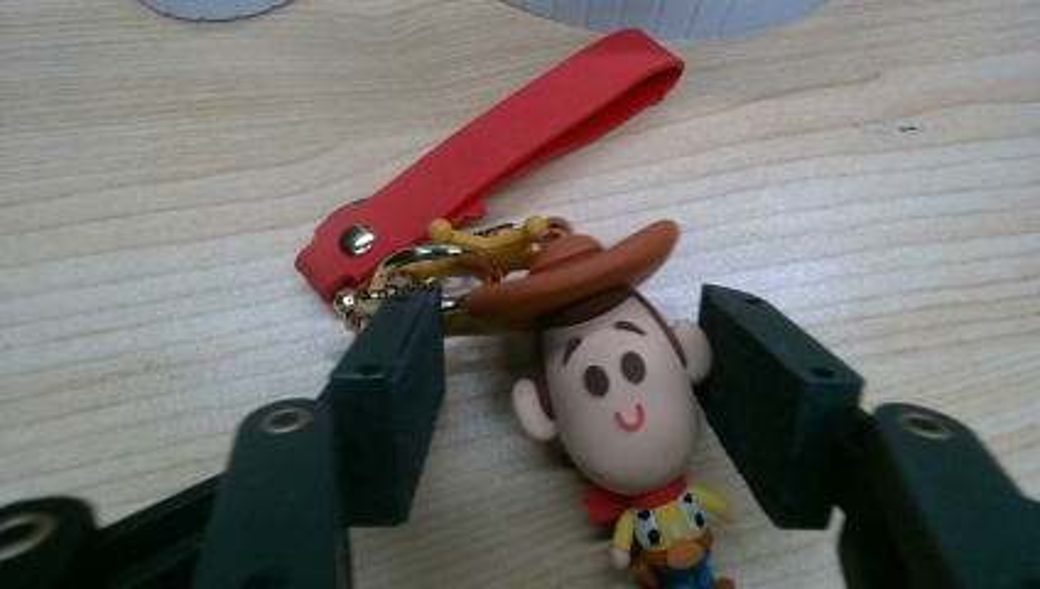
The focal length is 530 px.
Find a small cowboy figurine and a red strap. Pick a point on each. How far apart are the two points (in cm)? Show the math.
Small cowboy figurine: pixel (604, 398), depth: about 7.7 cm
Red strap: pixel (621, 72), depth: about 12.9 cm
Offset in the image plane: about 7.0 cm
Depth offset = 12.9 - 7.7 = 5.2 cm
Total distance = sqrt(offset in the image plane^2 + depth offset^2) = sqrt(7.0^2 + 5.2^2) = 8.7 cm
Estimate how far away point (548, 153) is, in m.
0.13
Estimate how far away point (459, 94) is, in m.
0.14
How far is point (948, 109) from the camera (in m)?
0.15
